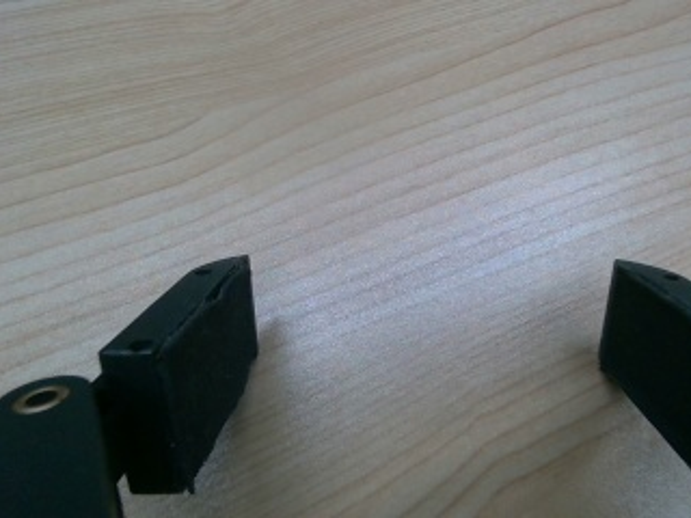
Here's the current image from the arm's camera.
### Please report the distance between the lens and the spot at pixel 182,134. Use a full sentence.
The spot at pixel 182,134 sits 139 millimeters from the camera.

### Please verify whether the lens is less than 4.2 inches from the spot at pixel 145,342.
yes

